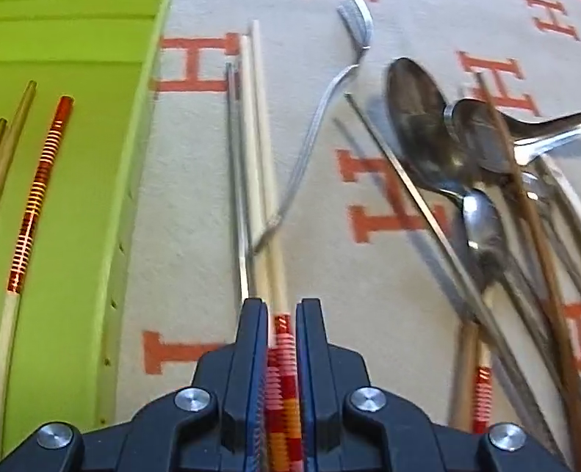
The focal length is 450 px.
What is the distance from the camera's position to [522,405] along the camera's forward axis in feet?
0.560

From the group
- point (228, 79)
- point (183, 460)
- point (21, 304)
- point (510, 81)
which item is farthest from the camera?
point (510, 81)

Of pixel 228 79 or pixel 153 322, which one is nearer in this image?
pixel 153 322

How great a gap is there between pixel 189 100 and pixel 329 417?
16.3 cm

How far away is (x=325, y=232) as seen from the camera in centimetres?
18.7

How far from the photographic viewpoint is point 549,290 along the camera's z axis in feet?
0.604

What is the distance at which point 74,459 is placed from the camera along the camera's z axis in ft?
0.217

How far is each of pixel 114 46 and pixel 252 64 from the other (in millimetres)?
69

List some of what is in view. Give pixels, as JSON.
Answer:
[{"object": "red-banded chopsticks", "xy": [277, 375]}]

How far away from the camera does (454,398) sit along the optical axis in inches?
6.62

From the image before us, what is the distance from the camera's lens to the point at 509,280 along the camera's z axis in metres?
0.187

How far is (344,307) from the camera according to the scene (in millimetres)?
177

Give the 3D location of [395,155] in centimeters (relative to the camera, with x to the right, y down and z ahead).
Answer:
(4.9, -3.7, 20.5)

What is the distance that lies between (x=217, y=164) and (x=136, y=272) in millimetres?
58

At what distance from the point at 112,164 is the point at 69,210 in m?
0.027

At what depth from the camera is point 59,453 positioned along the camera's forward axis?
0.214ft

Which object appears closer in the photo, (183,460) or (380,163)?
(183,460)

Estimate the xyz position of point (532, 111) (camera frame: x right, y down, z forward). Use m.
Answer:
(0.145, -0.071, 0.233)
